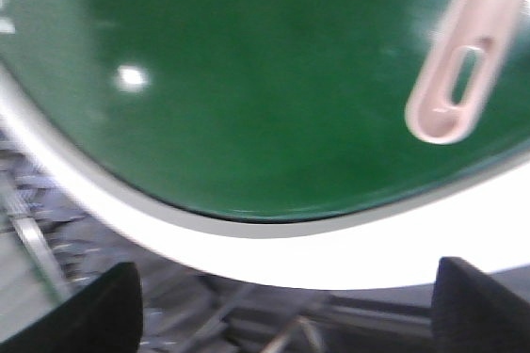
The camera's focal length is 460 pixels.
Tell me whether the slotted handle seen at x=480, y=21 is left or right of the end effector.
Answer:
Right.
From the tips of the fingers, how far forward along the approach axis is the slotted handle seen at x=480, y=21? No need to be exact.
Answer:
12 cm.
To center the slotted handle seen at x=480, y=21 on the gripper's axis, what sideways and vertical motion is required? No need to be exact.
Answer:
9 cm right, then 6 cm up.
